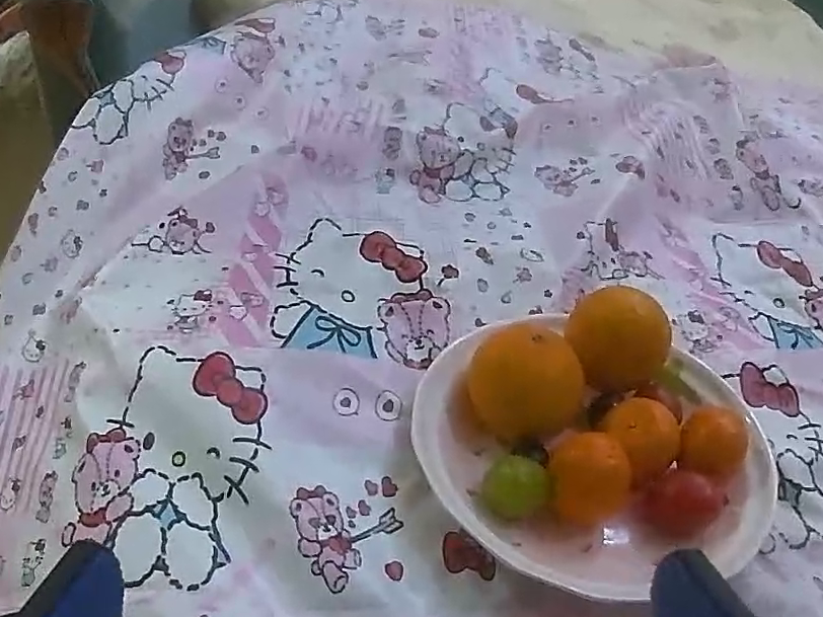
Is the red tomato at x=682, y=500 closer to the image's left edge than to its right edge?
No
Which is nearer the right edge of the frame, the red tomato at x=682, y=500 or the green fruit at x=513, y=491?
The red tomato
